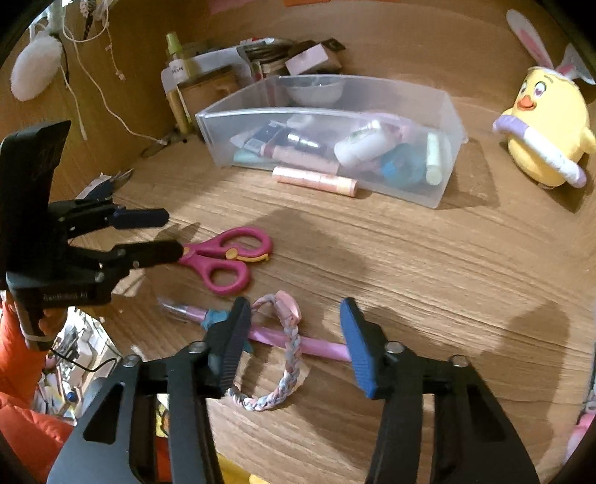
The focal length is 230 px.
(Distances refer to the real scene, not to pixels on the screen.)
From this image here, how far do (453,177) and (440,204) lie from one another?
5.6 centimetres

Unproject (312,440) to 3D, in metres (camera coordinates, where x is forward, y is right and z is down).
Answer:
(0.088, 0.010, 0.101)

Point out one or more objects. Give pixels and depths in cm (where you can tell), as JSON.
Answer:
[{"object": "pink tube", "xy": [315, 181], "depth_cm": 19.9}, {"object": "braided band", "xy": [292, 358]}, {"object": "clear plastic bin", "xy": [445, 111]}, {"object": "yellow bunny plush", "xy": [544, 130]}]

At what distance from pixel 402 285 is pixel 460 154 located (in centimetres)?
21.9

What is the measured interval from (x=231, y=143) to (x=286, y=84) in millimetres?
155

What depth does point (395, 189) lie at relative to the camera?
0.179 meters

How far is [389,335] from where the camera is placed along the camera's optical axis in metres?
0.118

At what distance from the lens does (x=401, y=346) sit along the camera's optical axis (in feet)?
0.239

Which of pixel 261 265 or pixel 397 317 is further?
pixel 261 265

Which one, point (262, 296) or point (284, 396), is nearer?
point (284, 396)

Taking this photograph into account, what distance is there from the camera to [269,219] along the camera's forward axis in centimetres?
19.3

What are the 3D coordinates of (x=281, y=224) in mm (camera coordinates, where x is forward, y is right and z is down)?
(186, -10, -18)

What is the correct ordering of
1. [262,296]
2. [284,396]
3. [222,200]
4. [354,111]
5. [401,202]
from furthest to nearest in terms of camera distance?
[354,111] > [222,200] > [401,202] > [262,296] > [284,396]

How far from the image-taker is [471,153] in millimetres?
219

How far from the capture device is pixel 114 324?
14.8 centimetres

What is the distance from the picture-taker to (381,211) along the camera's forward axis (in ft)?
0.587

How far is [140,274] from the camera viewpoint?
7.03 inches

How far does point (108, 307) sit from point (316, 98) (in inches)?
14.41
